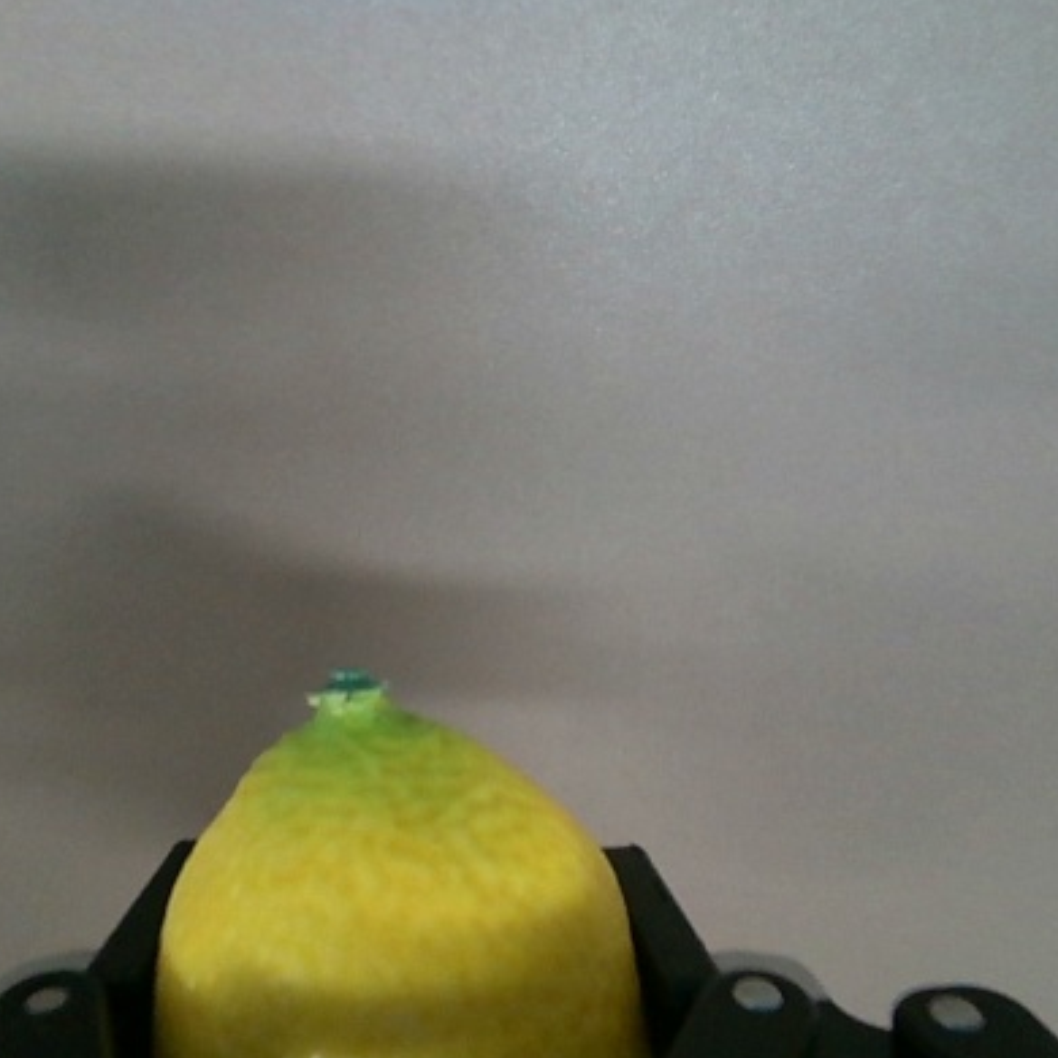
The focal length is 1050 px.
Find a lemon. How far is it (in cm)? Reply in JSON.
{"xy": [397, 956], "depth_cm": 10.2}
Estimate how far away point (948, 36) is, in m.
0.21
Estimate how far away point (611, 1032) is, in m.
0.11
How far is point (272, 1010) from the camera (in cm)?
10.0
